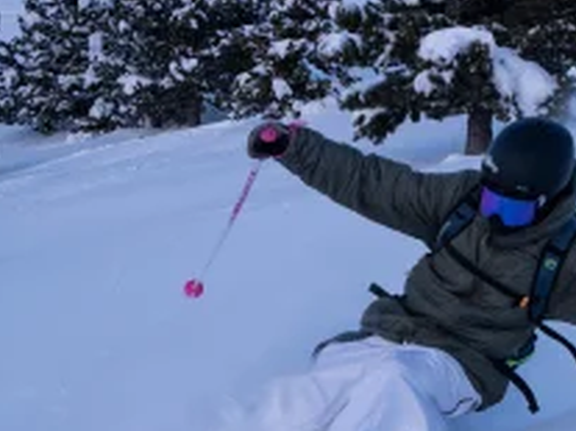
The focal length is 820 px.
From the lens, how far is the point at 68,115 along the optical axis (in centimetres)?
3415

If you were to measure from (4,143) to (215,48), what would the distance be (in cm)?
1214

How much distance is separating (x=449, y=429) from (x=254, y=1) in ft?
87.1

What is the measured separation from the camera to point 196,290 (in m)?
4.01

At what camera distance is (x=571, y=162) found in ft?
10.3

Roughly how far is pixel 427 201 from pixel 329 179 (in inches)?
19.5

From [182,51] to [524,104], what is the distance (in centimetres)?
1983

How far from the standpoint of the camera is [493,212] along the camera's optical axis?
3.19 metres

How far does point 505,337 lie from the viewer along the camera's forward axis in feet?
11.1

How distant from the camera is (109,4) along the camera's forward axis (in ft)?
98.1

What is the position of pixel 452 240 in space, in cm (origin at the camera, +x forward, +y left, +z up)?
(341, -70, -11)

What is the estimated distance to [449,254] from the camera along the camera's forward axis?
3412mm

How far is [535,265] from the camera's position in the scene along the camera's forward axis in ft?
10.6

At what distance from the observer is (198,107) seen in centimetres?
2942

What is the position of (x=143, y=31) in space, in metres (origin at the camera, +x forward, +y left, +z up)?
(28.96, 4.75, 6.24)

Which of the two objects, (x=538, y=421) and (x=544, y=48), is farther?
(x=544, y=48)

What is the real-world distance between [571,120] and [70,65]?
25.3 meters

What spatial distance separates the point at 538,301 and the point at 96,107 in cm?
2879

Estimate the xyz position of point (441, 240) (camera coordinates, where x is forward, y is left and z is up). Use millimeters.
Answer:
(3447, -662, -108)
